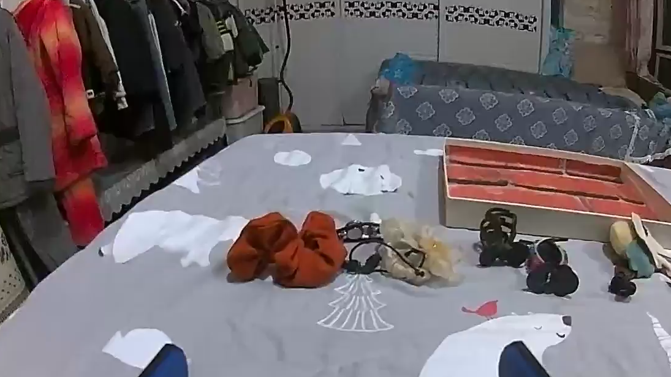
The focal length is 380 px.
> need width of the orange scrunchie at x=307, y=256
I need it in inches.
2.2 in
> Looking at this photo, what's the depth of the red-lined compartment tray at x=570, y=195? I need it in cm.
45.9 cm
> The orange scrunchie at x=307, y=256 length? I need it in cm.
9.7 cm
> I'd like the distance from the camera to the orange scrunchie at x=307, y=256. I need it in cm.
30.9 cm
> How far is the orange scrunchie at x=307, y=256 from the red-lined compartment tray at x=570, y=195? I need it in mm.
386 mm
